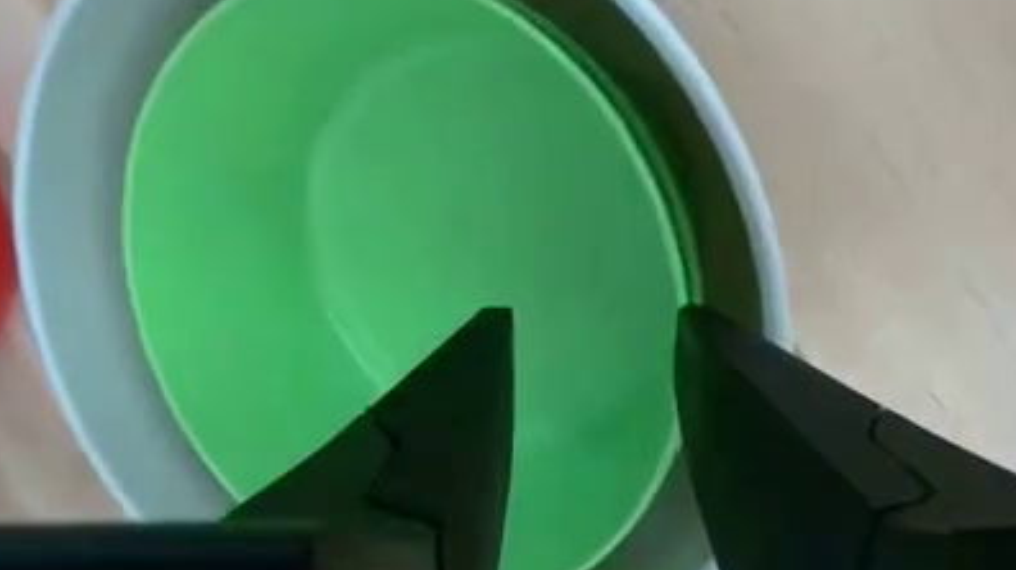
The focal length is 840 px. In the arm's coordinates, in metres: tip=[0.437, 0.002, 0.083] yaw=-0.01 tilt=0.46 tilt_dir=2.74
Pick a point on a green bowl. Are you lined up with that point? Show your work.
Green bowl: at (383, 242)
Spot straight below the gripper: (740, 231)
Offset right in the picture ~ -0.075 m
Offset up in the picture ~ -0.004 m
Picture right, in the arm's axes = (cos(yaw), sin(yaw)) = (cos(-0.01), sin(-0.01)) = (1.000, -0.010)
Picture up, in the arm's axes = (-sin(yaw), cos(yaw)) = (0.010, 1.000)
Move = offset right * picture right + offset up * picture up = -0.075 * (1.000, -0.010) + (-0.004) * (0.010, 1.000) = (-0.075, -0.003) m
New position = tip + move = (0.437, 0.002) + (-0.075, -0.003) = (0.362, -0.001) m
Distance to move = sqrt((-0.075)**2 + (-0.003)**2) = 0.075 m
Lined up (within 0.02 m)? 0.075 >= 0.02, so no
